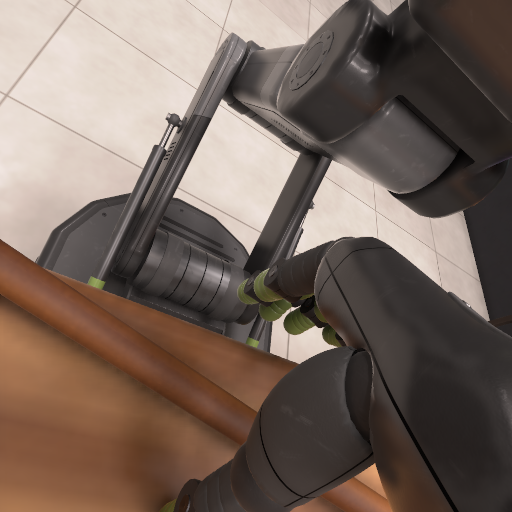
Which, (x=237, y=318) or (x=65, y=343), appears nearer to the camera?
(x=65, y=343)

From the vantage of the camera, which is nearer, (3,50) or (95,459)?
(95,459)

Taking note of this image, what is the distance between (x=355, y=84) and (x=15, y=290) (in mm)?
317

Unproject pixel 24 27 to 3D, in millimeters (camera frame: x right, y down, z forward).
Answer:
(-681, -672, 1162)

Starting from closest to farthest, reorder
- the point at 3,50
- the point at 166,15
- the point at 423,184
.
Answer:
the point at 423,184 < the point at 3,50 < the point at 166,15

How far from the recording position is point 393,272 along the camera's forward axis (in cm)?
11.2

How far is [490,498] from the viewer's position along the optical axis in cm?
6.1

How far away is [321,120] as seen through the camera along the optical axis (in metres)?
0.384

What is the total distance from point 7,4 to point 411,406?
5.019ft

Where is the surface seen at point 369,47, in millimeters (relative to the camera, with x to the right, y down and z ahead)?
(97, -179, 338)

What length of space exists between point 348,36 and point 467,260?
7.890ft

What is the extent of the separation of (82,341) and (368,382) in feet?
0.361

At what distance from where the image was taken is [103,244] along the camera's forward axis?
76.1 centimetres

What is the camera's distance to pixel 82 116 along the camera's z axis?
1.157m

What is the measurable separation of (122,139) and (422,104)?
1045 mm

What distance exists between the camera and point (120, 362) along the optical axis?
0.155m

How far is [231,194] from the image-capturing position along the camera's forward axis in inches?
55.12

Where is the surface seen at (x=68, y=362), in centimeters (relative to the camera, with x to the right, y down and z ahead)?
(-7.3, 4.2, 15.4)

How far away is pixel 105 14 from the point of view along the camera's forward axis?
1.390m

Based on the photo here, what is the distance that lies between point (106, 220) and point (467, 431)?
0.798 m

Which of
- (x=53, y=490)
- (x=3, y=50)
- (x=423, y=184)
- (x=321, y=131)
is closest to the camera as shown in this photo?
(x=53, y=490)

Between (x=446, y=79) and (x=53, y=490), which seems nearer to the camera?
(x=53, y=490)

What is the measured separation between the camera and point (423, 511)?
0.224 feet
